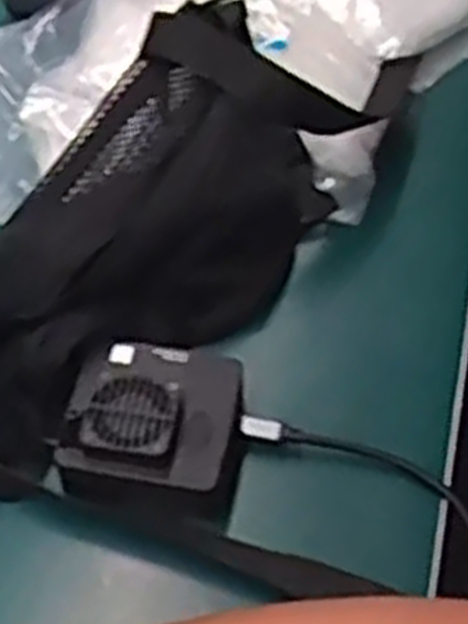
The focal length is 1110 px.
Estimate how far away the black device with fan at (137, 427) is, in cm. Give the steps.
Opposite edges: (64, 415), (241, 415)
True size ~ 8.4 cm
Size in the image = 241 - 64 = 177 px
Depth = focal length * true size / size in the image = 1110 * 8.4 / 177 = 52.7 cm
